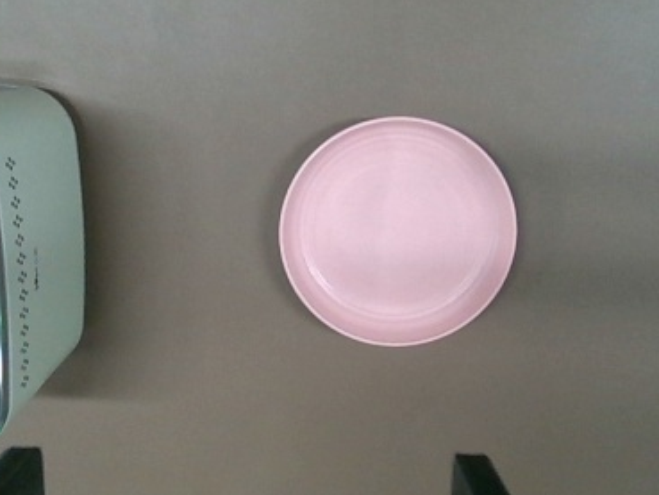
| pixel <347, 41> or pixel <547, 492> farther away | pixel <547, 492> |
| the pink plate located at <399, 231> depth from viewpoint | 607 mm |
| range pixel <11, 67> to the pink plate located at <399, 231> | 361 mm |
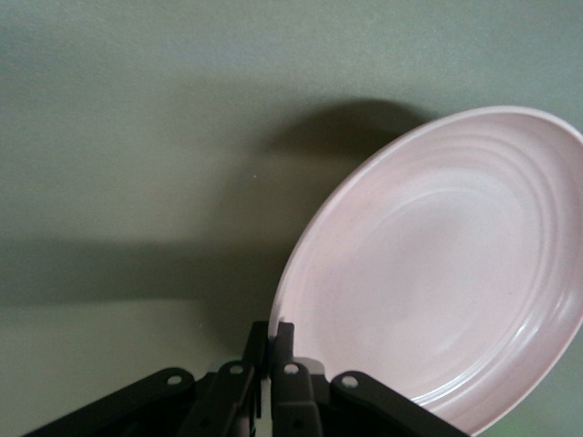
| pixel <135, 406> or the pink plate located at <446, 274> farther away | the pink plate located at <446, 274> |
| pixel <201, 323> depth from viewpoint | 207 mm |
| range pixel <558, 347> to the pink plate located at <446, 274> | 85 mm |
